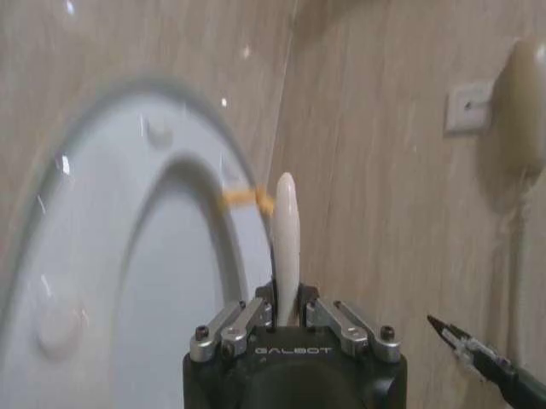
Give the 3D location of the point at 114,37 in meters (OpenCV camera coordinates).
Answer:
(-0.265, -0.215, 0.458)

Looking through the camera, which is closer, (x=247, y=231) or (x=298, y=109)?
(x=247, y=231)

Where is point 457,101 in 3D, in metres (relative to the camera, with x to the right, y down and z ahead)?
(0.441, -0.192, 0.649)

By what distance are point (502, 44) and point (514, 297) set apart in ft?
1.396

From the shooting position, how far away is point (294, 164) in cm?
80.6

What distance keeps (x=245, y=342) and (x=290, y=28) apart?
102.9cm

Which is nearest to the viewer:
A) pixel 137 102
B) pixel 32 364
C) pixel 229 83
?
pixel 32 364

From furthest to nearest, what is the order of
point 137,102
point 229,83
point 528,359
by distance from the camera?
point 229,83 > point 528,359 > point 137,102

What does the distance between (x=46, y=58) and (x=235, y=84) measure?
39.9 centimetres

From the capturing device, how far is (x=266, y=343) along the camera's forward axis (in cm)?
12.4

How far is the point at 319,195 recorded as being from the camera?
0.822 meters

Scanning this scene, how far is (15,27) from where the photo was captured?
35.2 centimetres

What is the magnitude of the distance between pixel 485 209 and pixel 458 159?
0.335ft

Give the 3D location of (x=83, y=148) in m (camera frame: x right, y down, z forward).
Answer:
(-0.179, -0.042, 0.258)

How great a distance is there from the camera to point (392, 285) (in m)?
0.654

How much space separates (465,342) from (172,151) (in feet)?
1.771

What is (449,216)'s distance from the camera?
2.020 feet

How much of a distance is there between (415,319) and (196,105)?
564 mm

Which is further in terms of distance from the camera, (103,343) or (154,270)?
(154,270)

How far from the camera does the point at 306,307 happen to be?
166 mm

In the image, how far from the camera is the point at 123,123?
29.7 cm

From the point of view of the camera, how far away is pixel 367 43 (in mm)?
834

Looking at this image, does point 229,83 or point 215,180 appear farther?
point 229,83
